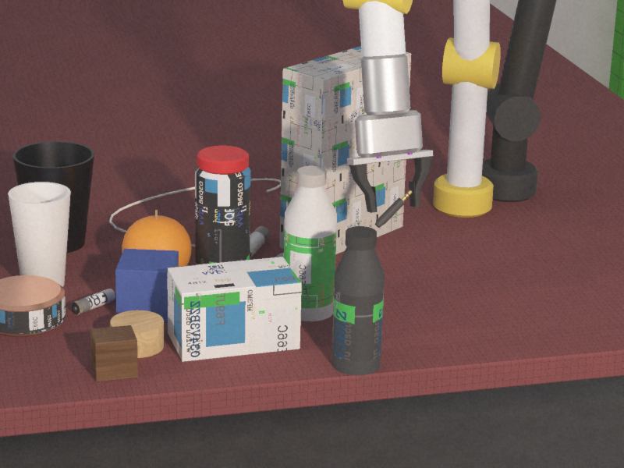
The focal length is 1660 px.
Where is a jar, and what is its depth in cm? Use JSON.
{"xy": [222, 205], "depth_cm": 178.9}
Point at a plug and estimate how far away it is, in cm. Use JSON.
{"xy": [391, 210], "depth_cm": 163.0}
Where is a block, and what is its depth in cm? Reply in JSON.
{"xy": [144, 280], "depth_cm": 170.8}
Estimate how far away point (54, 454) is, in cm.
296.8
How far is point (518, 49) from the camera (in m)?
2.02
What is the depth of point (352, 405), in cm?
316.6
